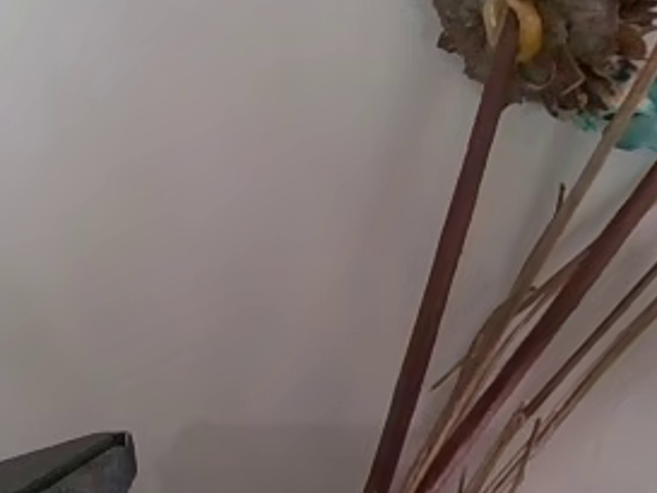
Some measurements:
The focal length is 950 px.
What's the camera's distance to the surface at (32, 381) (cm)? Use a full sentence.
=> The distance between the lens and the surface at (32, 381) is 11.2 cm.
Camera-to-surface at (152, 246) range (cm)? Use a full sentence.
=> In camera coordinates, the surface at (152, 246) has a depth of 11.5 cm.
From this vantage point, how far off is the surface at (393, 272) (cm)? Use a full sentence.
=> The camera's distance to the surface at (393, 272) comes out to 11.1 cm.
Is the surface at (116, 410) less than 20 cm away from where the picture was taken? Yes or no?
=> yes
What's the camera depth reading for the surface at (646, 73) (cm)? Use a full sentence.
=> Seen from the camera, the surface at (646, 73) lies at a depth of 10.0 cm.
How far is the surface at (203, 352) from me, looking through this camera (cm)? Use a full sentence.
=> The surface at (203, 352) is at a depth of 11.1 cm.
